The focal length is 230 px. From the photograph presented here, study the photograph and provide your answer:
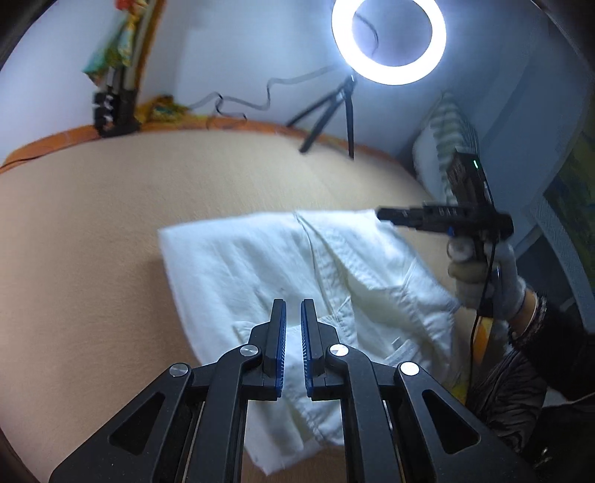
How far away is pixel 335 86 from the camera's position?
44.6 cm

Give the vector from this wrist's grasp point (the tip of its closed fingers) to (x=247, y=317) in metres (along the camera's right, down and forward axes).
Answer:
(-0.029, 0.010, 0.007)

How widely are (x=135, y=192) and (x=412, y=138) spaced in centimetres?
89.4

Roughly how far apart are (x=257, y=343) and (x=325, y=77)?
543 mm

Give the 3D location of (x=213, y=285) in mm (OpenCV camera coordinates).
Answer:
(-52, 25, 141)

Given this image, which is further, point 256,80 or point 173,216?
point 256,80

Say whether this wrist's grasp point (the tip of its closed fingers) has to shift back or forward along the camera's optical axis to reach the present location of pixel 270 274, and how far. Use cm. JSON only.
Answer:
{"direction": "forward", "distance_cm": 3.3}

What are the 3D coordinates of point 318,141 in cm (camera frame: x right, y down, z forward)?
(5.7, -24.4, 49.4)

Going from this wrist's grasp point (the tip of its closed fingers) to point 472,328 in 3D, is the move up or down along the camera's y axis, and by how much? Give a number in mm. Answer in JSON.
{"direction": "down", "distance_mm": 105}

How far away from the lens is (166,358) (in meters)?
0.127

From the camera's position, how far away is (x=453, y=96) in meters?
0.570

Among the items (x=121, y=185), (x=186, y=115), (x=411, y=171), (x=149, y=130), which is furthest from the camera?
(x=411, y=171)

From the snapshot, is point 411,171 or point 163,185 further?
point 411,171

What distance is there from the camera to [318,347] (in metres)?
0.081

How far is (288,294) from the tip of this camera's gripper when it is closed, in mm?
33

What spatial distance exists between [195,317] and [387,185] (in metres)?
0.496

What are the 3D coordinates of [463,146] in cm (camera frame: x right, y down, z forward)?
(63.3, -37.2, 62.8)

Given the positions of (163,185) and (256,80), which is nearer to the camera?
(163,185)

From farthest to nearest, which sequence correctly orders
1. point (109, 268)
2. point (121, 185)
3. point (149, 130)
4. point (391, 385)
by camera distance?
point (149, 130), point (121, 185), point (109, 268), point (391, 385)

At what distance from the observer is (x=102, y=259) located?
14.5cm

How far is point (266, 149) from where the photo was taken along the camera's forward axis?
1.171 feet

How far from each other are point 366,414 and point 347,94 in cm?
48.2

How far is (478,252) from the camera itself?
0.591ft

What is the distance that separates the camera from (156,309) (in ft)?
0.475

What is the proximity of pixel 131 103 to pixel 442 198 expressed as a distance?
91.4 cm

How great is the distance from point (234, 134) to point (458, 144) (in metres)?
0.752

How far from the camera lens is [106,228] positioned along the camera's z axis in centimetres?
16.3
